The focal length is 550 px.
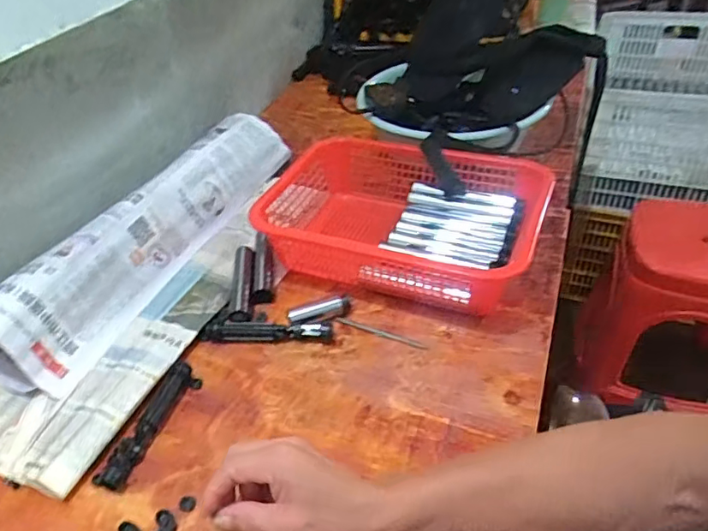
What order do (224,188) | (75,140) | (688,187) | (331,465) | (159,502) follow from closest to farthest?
(331,465) < (159,502) < (75,140) < (224,188) < (688,187)

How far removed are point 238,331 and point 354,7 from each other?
2.983 ft

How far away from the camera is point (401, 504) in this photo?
425 mm

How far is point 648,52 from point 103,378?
5.079 ft

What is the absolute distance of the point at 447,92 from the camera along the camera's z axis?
2.703 ft

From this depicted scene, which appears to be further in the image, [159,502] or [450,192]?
[450,192]

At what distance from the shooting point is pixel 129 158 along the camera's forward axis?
31.78 inches

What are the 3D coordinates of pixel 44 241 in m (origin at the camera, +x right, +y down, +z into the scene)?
(-0.391, -0.031, 0.670)

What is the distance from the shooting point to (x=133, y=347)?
2.001ft

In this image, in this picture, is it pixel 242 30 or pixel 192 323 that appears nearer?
pixel 192 323

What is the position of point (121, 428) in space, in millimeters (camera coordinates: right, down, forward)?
(-230, 161, 529)

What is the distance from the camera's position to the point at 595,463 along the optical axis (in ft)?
1.40

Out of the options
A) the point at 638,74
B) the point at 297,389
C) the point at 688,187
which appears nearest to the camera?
the point at 297,389

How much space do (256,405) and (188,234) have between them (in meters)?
0.30

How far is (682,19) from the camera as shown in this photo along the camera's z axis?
1434mm

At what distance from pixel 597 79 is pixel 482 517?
0.92m

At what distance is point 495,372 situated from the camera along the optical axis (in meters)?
0.58

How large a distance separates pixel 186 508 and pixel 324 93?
865 mm

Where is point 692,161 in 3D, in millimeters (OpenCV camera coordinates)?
(712, -220, 1221)

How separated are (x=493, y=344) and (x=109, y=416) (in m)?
0.41

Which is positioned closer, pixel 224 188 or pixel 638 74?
pixel 224 188

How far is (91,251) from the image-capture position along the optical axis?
2.079ft

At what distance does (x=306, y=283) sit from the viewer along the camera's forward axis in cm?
72.0
